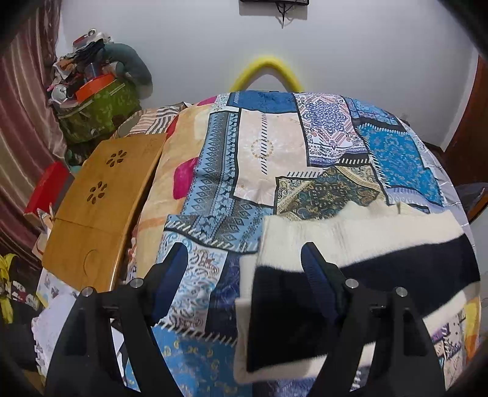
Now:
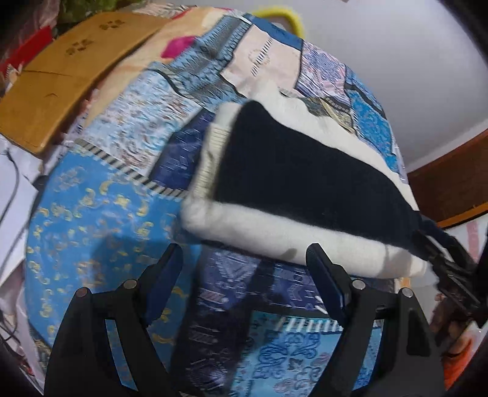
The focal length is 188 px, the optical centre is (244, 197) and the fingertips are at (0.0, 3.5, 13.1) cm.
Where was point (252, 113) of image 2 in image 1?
[263, 279]
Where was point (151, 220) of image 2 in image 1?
[217, 358]
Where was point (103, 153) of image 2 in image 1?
[166, 324]
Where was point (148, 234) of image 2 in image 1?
[217, 367]
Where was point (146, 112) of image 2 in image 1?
[184, 283]
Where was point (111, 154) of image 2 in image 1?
[172, 324]
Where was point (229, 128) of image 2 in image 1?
[249, 300]
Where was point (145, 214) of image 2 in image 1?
[212, 354]
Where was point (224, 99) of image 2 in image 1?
[246, 226]
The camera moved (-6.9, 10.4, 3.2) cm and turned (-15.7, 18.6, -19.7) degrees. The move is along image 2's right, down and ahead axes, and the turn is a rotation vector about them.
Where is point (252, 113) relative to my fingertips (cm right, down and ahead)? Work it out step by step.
Match in image 1: (263, 279)
Lens distortion: too large to triangulate
Depth by eye ~ 15.4 cm
Right of the camera ~ 0.7 cm
Down from the camera ~ -7.4 cm
From the fingertips = (right, down, depth) - fingertips = (0.7, -7.4, 15.4) - (0.0, 3.5, 13.1) = (0.7, -10.9, 2.3) cm
If I closed now, would that point be between the fingertips? no
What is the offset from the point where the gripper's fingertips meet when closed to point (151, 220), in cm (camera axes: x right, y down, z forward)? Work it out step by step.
Match in image 1: (217, 358)
Lens distortion: too large to triangulate
Depth by eye ~ 15.8 cm
Right of the camera ~ -8.6 cm
Down from the camera ~ 2.1 cm
From the fingertips = (right, down, depth) - fingertips = (-8.6, 2.1, 15.8) - (0.0, 3.5, 13.1) = (-8.6, -1.4, 2.7) cm
If I closed now, would that point be between the fingertips? no
